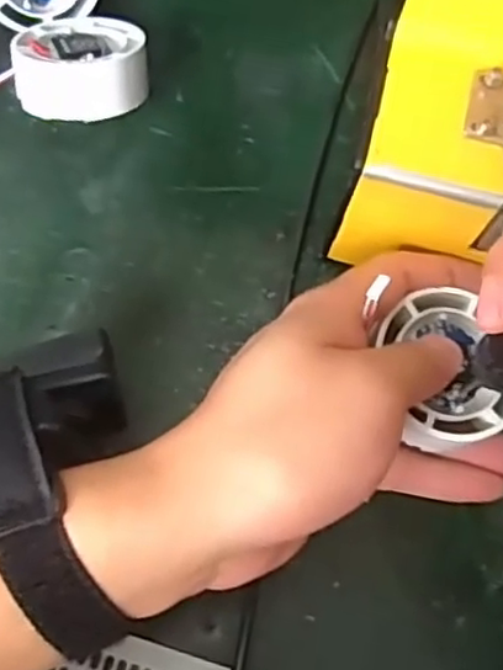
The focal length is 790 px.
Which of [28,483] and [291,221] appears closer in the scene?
[28,483]

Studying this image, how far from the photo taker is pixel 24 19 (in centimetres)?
32.8

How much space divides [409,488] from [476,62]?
0.486 feet

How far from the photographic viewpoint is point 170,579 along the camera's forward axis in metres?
0.22

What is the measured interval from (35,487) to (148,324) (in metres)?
0.11

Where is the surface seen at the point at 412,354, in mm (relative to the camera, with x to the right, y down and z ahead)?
(49, 5, 247)

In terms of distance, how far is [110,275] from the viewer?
0.31 metres

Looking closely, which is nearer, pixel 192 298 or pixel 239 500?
pixel 239 500

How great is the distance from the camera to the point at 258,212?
329 mm

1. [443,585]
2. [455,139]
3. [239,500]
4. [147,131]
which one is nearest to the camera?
[239,500]

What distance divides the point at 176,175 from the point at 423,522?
0.17m

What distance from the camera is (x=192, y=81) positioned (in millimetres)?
338

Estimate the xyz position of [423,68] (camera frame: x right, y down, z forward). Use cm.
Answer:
(5.6, -8.8, 25.9)

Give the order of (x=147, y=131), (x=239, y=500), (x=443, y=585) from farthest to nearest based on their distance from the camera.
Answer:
(x=147, y=131)
(x=443, y=585)
(x=239, y=500)

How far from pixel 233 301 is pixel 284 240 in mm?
34

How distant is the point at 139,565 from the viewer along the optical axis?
214 mm

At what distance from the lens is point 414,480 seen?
29.0cm

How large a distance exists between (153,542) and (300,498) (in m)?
0.04

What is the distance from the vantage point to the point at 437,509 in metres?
0.30

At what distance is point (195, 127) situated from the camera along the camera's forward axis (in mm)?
332

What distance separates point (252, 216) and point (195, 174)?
2.9 cm

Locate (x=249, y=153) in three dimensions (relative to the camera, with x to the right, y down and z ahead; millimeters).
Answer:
(-1, -79, 336)
